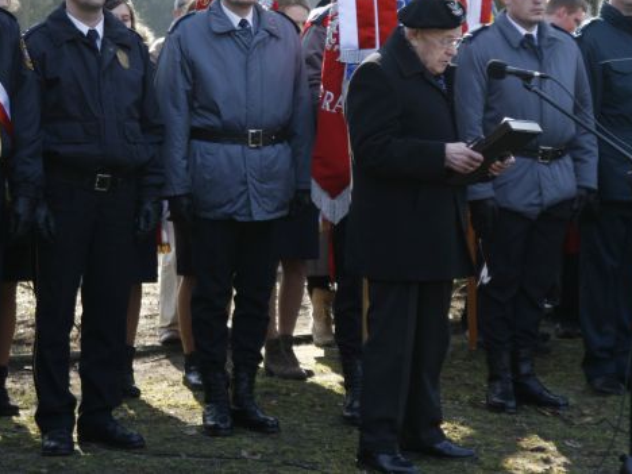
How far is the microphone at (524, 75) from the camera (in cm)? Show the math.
Edges: (488, 63), (549, 78)
True span parallel to the image plane ≈ 25.5 cm
Span in the image = √((549 − 488)² + (78 − 63)²) = 63 px
Focal length ≈ 1460 px
Depth = focal length × true span ÷ span in the image = 1460 × 25.5 ÷ 63 = 591.0 cm
